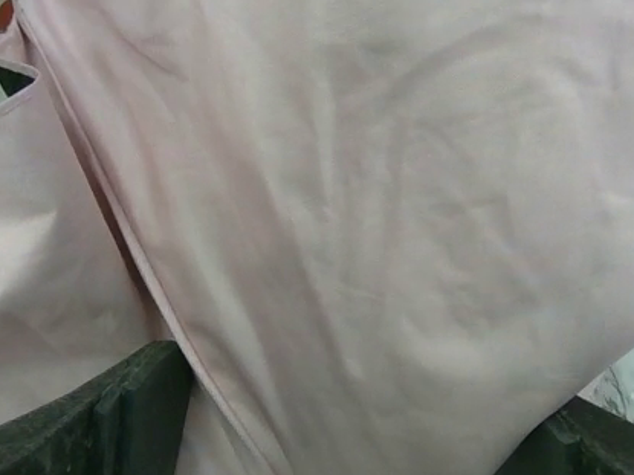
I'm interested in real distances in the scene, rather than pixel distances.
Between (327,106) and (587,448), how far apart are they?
0.06 m

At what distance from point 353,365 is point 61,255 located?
5.8 centimetres

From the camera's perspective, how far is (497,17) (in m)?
0.09

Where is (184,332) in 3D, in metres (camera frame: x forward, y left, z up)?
(0.127, 0.025, -0.018)

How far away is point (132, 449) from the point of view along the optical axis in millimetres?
114

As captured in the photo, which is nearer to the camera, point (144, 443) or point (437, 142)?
point (437, 142)

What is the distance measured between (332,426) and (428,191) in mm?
44

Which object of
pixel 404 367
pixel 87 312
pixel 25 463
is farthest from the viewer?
pixel 87 312

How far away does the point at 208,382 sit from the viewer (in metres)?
0.12

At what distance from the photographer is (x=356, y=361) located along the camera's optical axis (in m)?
0.11

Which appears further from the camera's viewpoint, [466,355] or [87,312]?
[87,312]

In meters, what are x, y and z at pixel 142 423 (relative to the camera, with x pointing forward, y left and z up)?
(0.119, 0.031, -0.034)

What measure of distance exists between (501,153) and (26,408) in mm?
99

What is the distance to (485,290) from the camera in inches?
3.84

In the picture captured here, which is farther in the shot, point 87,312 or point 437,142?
point 87,312

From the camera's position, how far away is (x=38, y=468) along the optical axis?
0.08 m

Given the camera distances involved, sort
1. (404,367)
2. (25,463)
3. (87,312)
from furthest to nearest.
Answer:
(87,312)
(404,367)
(25,463)

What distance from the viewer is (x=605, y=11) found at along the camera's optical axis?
8.9 centimetres

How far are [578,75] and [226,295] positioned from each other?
6.9 centimetres

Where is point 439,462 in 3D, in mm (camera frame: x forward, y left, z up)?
(104, -20, -36)

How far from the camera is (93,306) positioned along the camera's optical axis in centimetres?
13.2

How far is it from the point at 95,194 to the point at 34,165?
0.01 m

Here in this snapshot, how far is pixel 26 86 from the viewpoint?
0.14 metres
